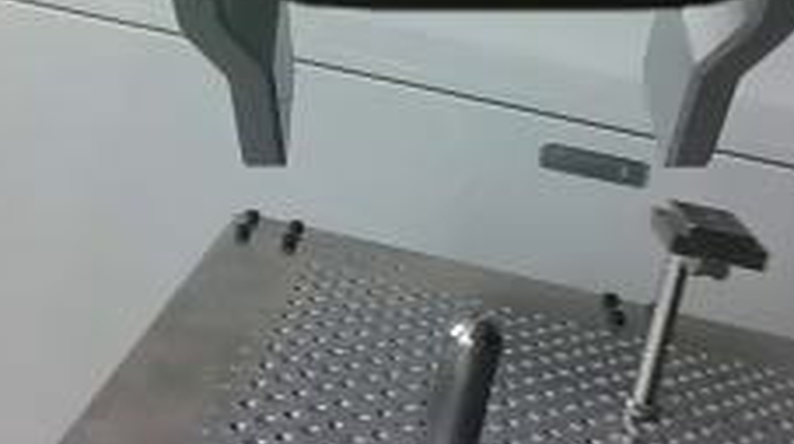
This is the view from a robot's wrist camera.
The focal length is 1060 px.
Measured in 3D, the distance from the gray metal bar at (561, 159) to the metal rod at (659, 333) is 60 centimeters.
